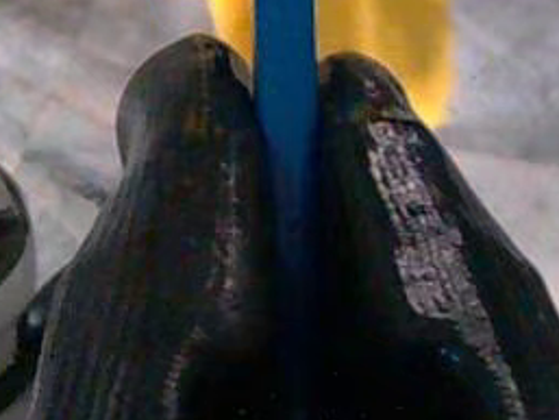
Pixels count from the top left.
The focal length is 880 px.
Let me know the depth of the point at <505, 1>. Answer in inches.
38.8 inches
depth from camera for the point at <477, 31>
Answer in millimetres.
975 millimetres
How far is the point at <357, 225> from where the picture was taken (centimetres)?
6.7 centimetres
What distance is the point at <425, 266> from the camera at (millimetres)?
64 millimetres
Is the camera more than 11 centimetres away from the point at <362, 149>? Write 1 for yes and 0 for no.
0
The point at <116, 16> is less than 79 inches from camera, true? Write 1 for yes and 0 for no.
1
